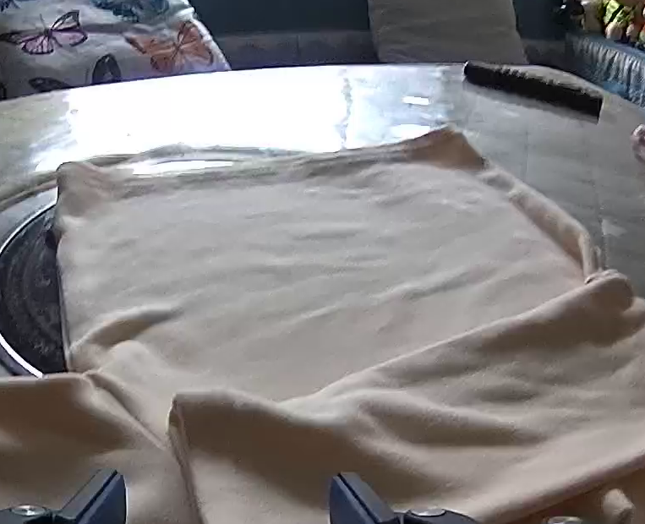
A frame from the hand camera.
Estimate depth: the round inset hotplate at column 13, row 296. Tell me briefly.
It's 27.4 centimeters away.
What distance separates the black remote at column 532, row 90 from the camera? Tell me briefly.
I'd say 68.0 centimeters.
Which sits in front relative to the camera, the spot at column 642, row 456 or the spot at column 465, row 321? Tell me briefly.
It's the spot at column 642, row 456.
